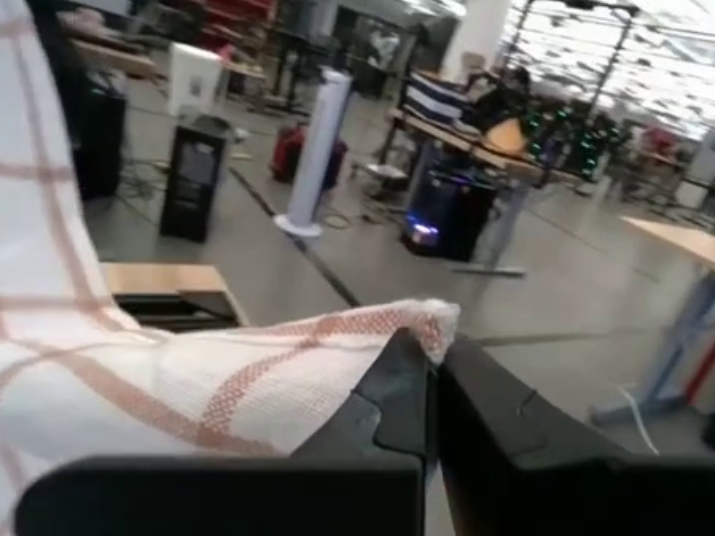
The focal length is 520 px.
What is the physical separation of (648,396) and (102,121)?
2.935 metres

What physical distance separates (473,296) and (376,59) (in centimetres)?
291.4

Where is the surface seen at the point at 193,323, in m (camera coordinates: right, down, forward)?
(-0.188, 0.064, 0.601)

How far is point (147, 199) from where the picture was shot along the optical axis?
2.844 meters

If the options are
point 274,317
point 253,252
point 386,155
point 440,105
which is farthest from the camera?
point 386,155

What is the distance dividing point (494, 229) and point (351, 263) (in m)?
1.102

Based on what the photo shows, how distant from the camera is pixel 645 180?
492.3 cm

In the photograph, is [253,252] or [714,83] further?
[714,83]

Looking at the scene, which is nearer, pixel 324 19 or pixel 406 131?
pixel 406 131

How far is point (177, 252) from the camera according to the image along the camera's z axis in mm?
2410

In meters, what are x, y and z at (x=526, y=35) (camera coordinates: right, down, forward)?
(1.353, -1.857, 4.067)

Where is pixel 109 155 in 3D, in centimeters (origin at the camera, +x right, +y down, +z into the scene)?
(-125.2, -57.2, 265.2)

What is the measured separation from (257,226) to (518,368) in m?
1.639

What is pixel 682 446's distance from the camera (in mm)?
2169

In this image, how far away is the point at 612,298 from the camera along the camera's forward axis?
3.750 m

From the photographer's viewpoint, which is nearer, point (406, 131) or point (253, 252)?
point (253, 252)

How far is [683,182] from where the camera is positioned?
4861 millimetres

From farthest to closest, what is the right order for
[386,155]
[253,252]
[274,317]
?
[386,155] > [253,252] > [274,317]

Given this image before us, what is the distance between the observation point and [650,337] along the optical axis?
3.234 m

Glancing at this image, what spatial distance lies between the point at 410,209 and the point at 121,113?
1860 mm

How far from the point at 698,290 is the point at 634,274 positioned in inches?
104.13

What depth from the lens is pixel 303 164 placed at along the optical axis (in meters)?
2.975

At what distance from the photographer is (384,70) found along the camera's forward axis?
4.936 meters
